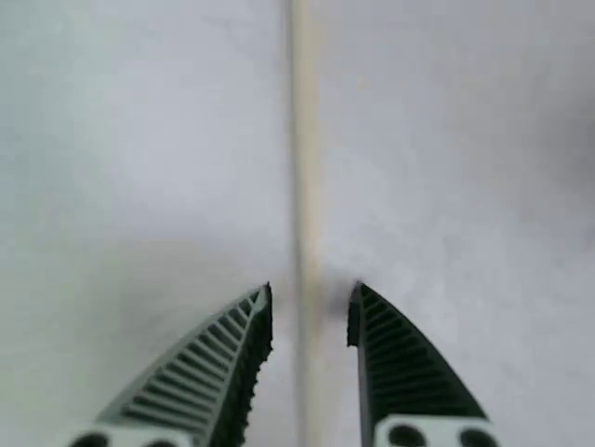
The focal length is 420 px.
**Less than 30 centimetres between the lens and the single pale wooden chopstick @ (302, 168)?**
Yes

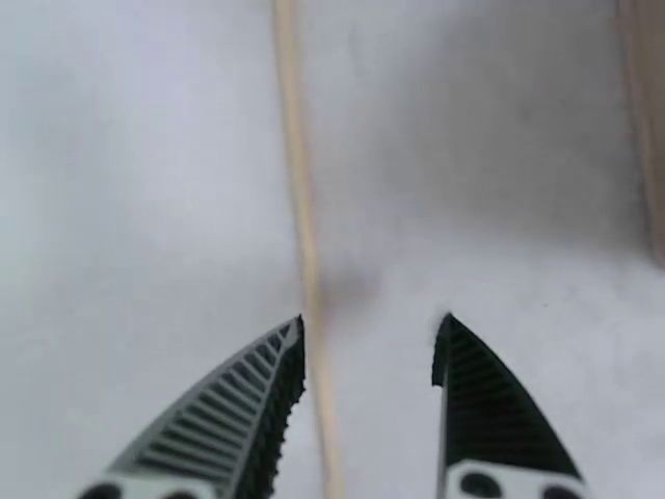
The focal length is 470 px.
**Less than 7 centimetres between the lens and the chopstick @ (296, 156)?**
No

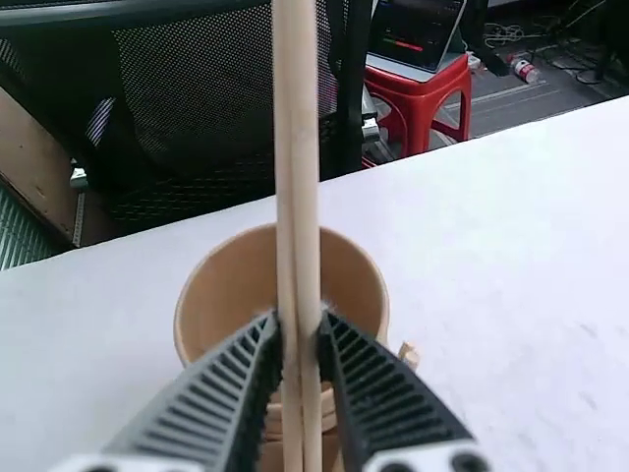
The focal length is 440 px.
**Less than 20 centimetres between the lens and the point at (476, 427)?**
No

